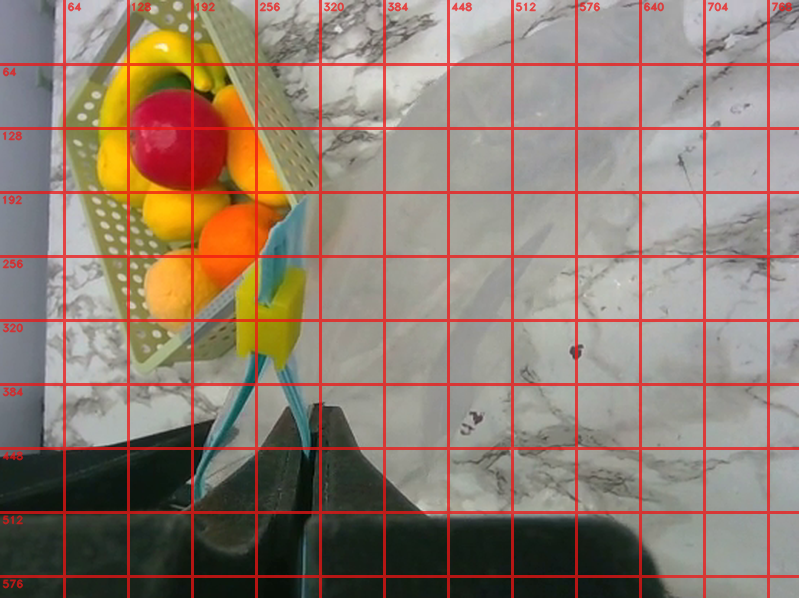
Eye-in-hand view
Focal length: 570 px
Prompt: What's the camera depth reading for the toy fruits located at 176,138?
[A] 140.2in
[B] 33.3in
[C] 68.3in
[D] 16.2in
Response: D

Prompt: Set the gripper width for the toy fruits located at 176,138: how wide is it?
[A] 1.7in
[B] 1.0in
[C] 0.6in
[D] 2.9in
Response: D

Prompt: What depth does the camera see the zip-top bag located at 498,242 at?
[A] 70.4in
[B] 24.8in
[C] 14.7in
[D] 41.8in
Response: C

